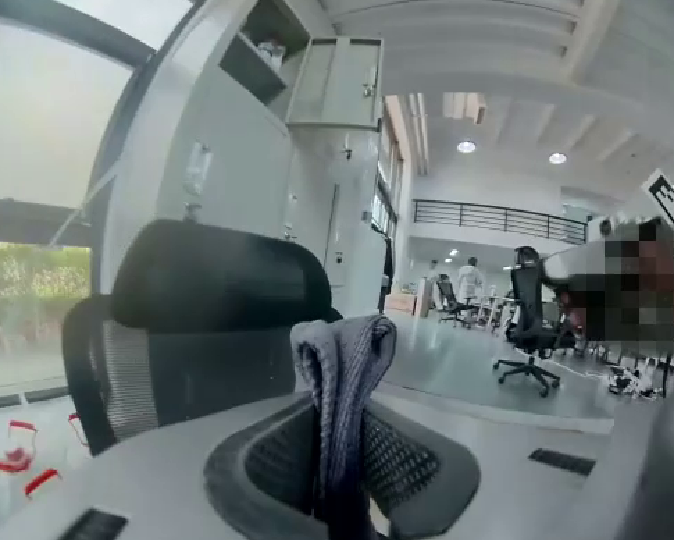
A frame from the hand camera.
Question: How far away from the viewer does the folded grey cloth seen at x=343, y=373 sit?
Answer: about 8.3 centimeters

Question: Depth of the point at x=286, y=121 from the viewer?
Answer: about 54.3 centimeters

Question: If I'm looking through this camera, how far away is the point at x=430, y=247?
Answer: about 638.5 centimeters

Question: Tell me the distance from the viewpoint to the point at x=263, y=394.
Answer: about 34.1 centimeters

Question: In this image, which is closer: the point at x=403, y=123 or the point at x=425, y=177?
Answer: the point at x=403, y=123

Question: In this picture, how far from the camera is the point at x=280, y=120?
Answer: about 51.7 centimeters

